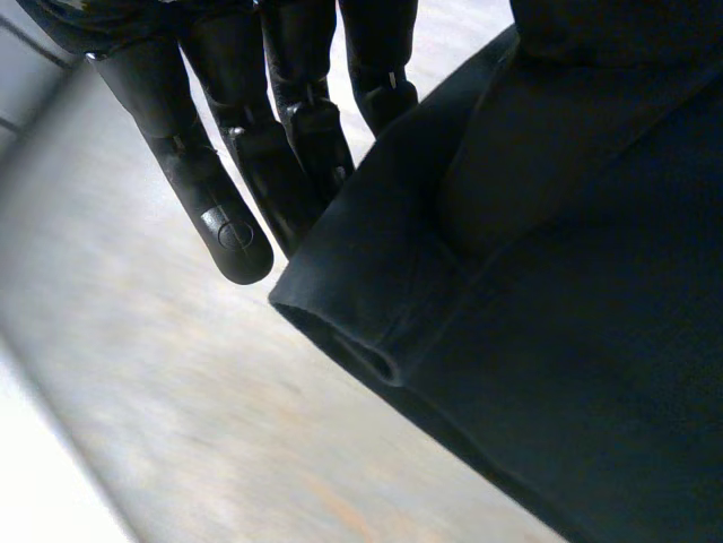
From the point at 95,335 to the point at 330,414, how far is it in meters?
0.458

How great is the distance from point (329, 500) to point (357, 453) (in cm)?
6.5

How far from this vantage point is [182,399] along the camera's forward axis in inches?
25.15

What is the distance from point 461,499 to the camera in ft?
1.530

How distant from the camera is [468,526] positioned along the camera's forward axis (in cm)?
45.6

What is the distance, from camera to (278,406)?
22.81 inches

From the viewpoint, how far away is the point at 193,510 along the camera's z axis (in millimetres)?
583

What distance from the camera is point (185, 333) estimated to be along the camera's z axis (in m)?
0.676

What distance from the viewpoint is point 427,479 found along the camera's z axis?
48.6cm

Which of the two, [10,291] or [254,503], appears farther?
[10,291]

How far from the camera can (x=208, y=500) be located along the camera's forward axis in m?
0.579

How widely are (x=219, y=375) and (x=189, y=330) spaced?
9.6 centimetres

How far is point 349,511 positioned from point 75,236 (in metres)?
0.696

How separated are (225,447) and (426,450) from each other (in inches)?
10.75

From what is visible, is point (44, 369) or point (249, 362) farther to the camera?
point (44, 369)

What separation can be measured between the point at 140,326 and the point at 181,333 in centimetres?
8.7

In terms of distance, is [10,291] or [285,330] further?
[10,291]

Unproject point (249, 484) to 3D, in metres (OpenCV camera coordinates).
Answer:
(-0.144, 0.266, 0.559)

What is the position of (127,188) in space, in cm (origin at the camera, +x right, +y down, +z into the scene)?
(-42.8, -15.8, 80.1)

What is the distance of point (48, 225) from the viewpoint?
852 mm

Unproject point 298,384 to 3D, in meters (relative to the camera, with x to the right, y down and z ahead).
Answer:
(-0.083, 0.142, 0.578)

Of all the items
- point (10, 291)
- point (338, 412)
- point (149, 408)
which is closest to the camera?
point (338, 412)

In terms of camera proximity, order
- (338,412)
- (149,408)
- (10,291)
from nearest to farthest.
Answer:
(338,412) < (149,408) < (10,291)
